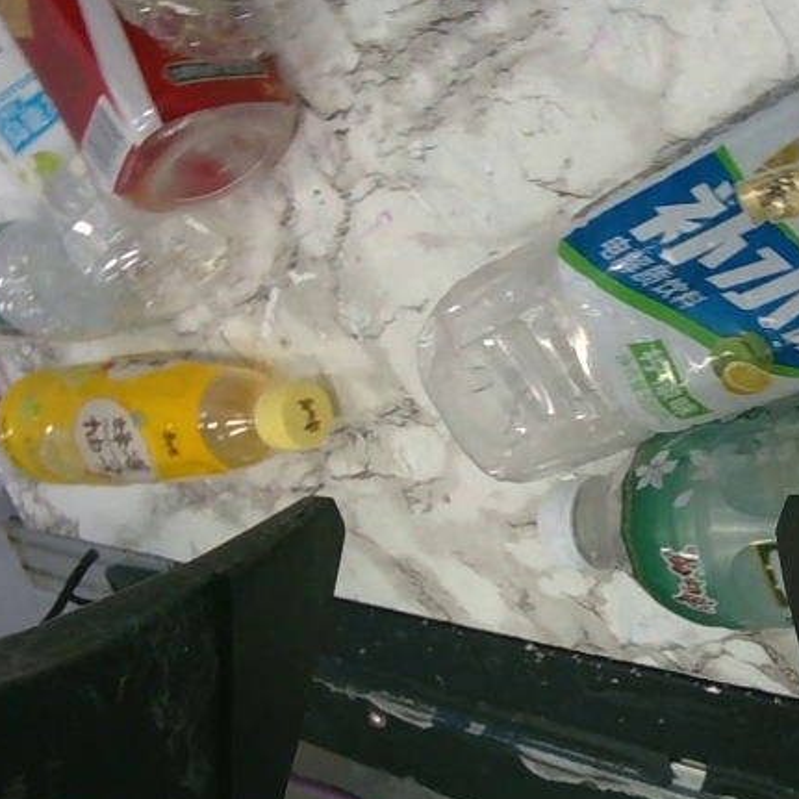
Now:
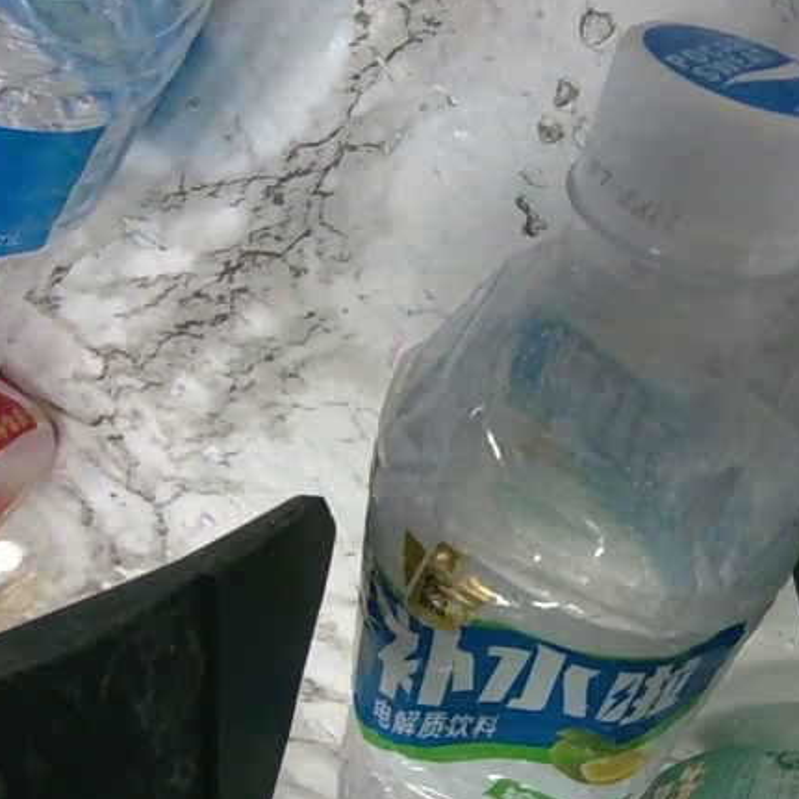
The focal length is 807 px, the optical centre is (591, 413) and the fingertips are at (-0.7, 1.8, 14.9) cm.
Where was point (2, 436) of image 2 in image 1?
[269, 94]
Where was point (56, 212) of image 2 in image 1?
out of view
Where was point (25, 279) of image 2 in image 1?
out of view
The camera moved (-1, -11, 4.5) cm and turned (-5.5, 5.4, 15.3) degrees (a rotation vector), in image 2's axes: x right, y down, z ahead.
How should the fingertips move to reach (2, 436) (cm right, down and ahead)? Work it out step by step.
In image 1: (269, 94)
Lens distortion: small
With the camera's turn undone = (269, 94) rotated by (5.5, -5.4, -15.3) degrees = (71, 101)
Disparity in y = 101 − 436 = -335 px
Pixels from centre = 101 − 413 = -312 px
Depth = (focal length × move down − pixels from centre × move ahead) ÷ disparity = (807 × (-11) − (-312) × 4.5) ÷ (-335) = (-8877 − (-1404)) ÷ (-335) = -7473 ÷ (-335) = 22.3 cm
Right of the camera ≈ -16.5 cm
Down from the camera ≈ 0.7 cm
From the fingertips = (right, down, depth) − fingertips = (-16.5, 0.7, 22.3) − (-0.7, 1.8, 14.9) = (-15.8, -1.1, 7.4) cm
Between the fingers? no
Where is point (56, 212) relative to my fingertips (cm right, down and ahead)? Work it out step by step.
In image 1: out of view, so can't triangulate
Estimated depth ≈ 13.7 cm
Right of the camera = (x − centre x) × depth ÷ focal length = (56 − 591) × 13.7 ÷ 807 = -9.1 cm
Down from the camera = (y − centre y) × depth ÷ focal length = (212 − 413) × 13.7 ÷ 807 = -3.4 cm
From the fingertips = (right, down, depth) − fingertips = (-9.1, -3.4, 13.7) − (-0.7, 1.8, 14.9) = (-8.4, -5.2, -1.2) cm
Between the fingers? no
